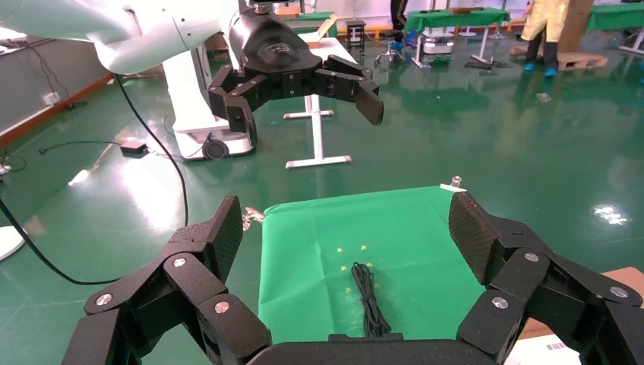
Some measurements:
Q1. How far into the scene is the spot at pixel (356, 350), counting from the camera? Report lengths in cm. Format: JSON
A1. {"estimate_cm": 7}

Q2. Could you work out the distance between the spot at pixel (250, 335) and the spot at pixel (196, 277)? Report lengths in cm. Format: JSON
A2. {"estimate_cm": 3}

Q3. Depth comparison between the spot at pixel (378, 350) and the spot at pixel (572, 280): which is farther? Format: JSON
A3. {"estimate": "spot at pixel (572, 280)"}

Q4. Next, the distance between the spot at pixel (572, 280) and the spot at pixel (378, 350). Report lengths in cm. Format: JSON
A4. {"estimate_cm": 6}

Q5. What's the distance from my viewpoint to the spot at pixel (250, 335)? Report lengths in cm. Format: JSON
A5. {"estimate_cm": 7}

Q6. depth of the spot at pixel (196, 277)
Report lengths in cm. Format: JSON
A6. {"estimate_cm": 9}

